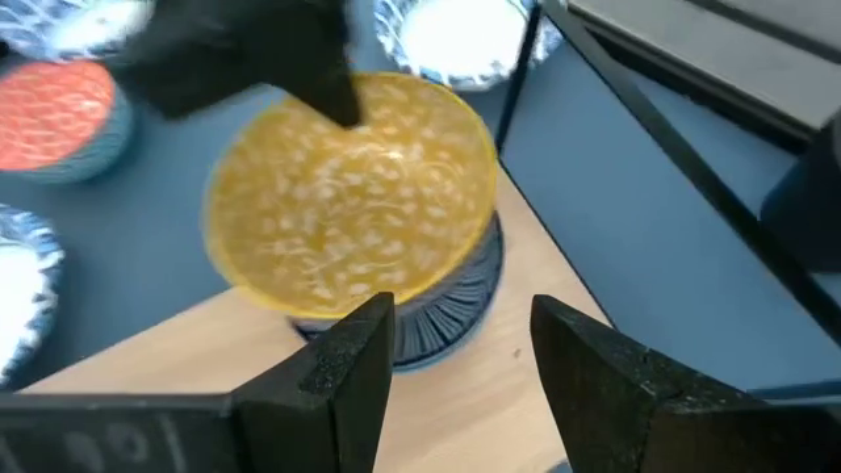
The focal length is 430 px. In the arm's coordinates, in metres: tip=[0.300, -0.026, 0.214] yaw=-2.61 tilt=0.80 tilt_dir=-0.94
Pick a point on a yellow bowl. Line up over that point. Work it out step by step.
Yellow bowl: pixel (348, 210)
Going straight down, the gripper lands at: (469, 385)
Error right in the image ≈ -0.059 m
Error up in the image ≈ 0.075 m
Image right, in the arm's axes = (cos(yaw), sin(yaw)) = (cos(-2.61), sin(-2.61)) = (-0.862, -0.507)
Image up, in the arm's axes = (-sin(yaw), cos(yaw)) = (0.507, -0.862)
Move = error right · image right + error up · image up = -0.059 · (-0.862, -0.507) + 0.075 · (0.507, -0.862) = (0.089, -0.035) m
New position = tip + move = (0.300, -0.026) + (0.089, -0.035) = (0.389, -0.061) m
Distance to move = √(0.089² + (-0.035)²) = 0.096 m
Lined up already (within 0.02 m)? 0.096 ≥ 0.02, so no
